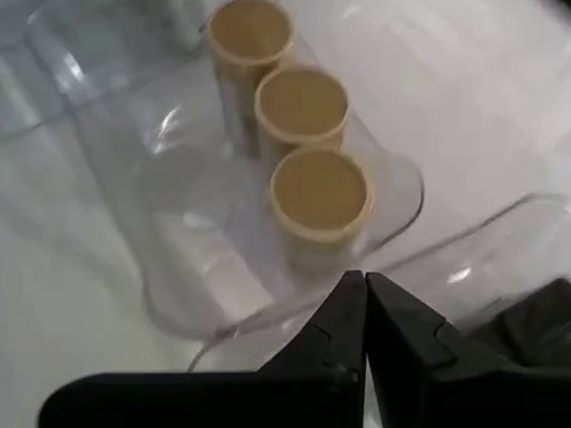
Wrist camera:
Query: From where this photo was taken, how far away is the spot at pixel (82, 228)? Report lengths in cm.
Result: 34.4 centimetres.
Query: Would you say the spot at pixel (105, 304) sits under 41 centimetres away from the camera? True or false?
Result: True.
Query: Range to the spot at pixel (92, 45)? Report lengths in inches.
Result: 16.4 inches.
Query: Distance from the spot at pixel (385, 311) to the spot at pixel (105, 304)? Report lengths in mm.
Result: 292 millimetres.
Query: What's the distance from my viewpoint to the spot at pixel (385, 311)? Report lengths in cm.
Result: 7.8 centimetres.
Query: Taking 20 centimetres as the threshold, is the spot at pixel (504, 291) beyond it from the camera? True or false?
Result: True.
